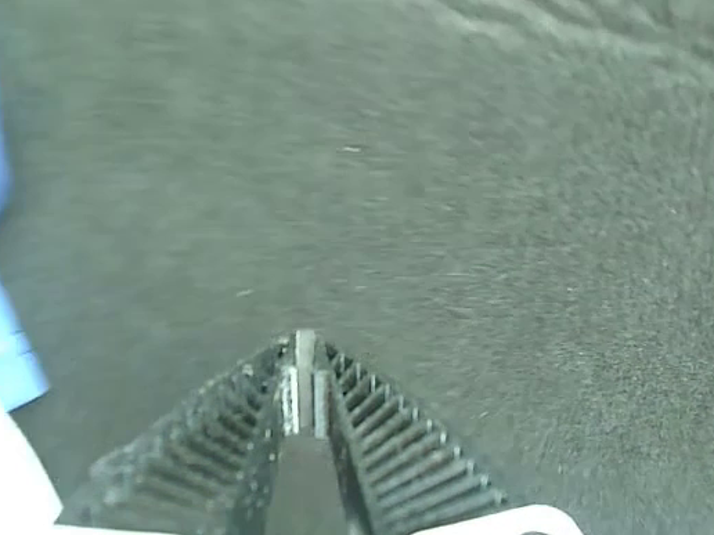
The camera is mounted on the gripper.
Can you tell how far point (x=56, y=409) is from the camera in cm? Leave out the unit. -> 20.2
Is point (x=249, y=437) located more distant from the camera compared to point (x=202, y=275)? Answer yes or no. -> no
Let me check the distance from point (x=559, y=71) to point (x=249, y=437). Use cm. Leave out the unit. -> 12.5
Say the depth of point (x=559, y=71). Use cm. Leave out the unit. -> 16.6
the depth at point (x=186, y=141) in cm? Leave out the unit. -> 17.1
